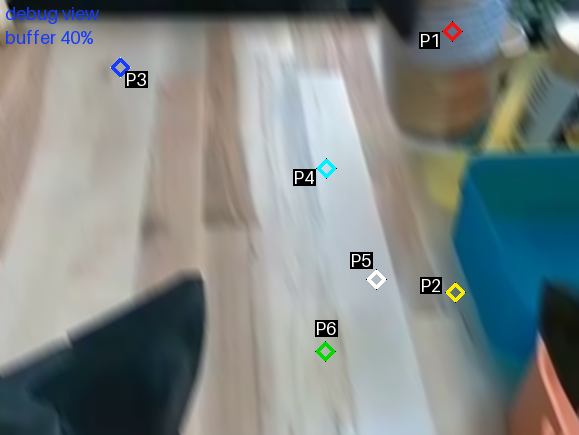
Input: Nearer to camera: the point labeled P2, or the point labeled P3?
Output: the point labeled P2
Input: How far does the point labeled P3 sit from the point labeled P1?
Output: 37.8 centimeters
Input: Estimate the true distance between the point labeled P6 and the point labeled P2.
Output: 10.4 centimeters
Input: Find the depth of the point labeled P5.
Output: 36.1 centimeters
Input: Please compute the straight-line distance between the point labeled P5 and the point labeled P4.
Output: 11.2 centimeters
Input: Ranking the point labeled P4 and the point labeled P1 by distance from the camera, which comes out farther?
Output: the point labeled P4
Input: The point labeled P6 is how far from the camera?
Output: 32.6 centimeters
